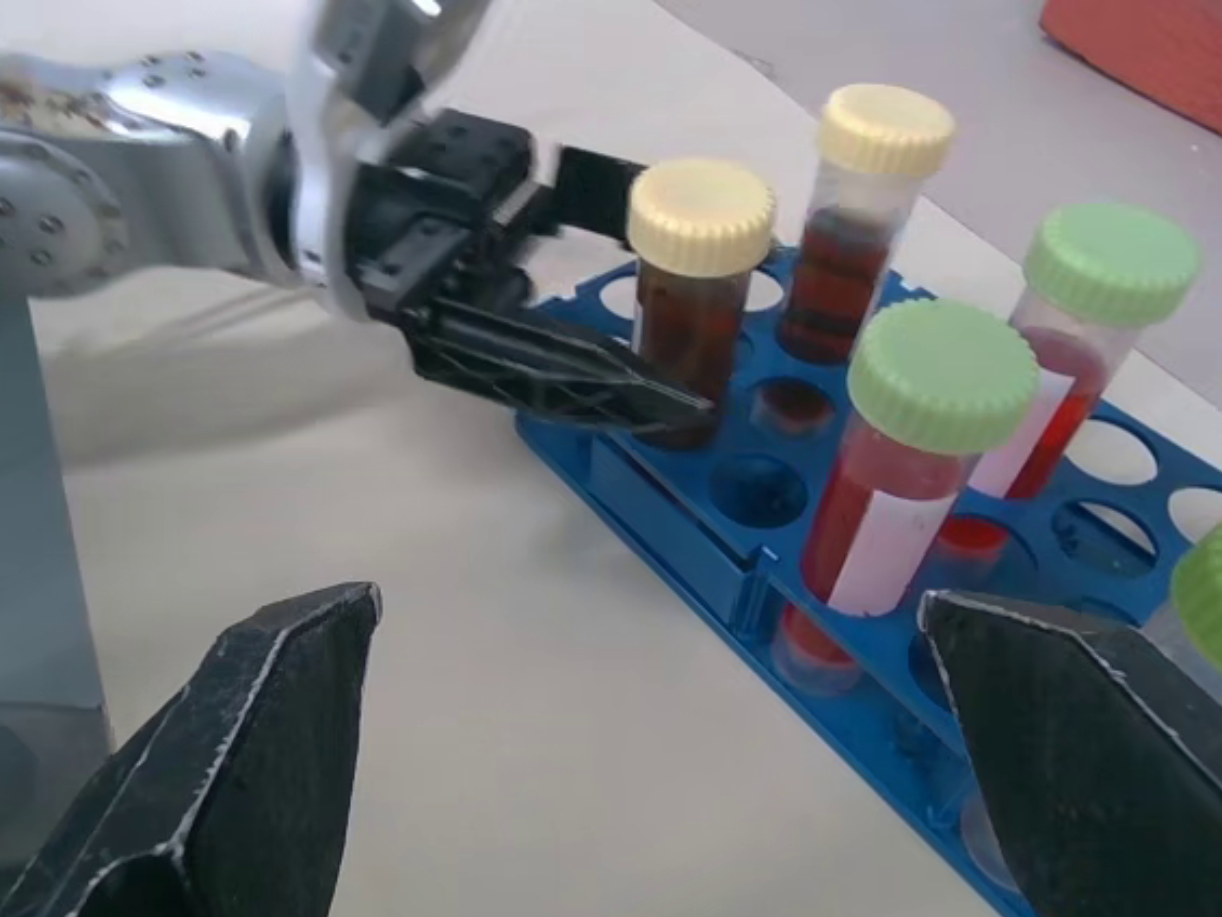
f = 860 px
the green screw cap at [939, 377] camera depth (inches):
6.4
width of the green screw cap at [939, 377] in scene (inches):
1.3
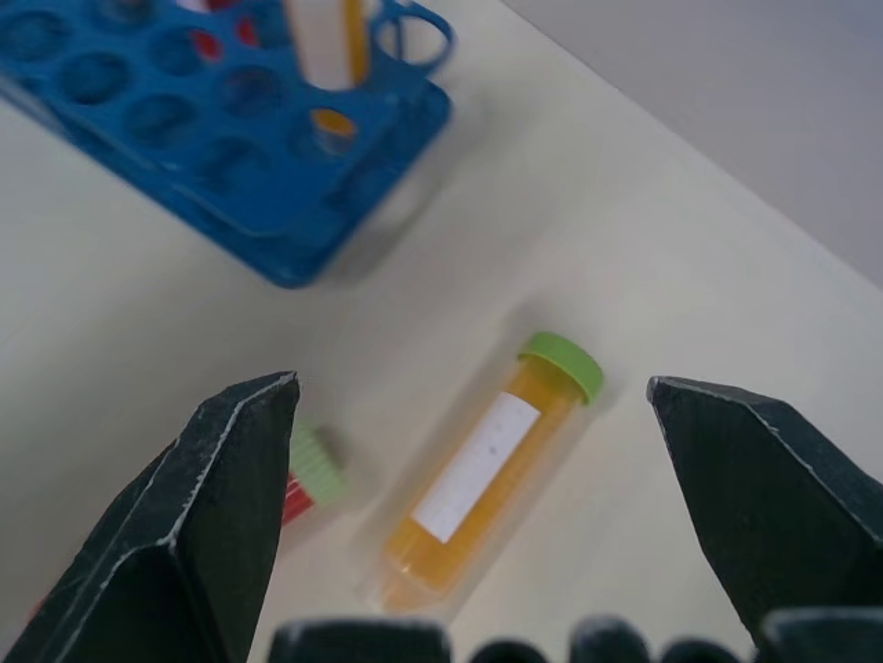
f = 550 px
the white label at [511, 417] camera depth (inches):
8.2
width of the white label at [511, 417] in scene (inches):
0.6
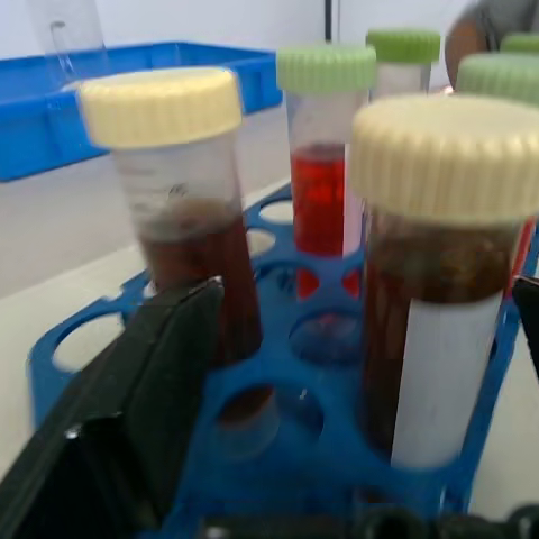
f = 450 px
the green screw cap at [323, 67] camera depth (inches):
5.6
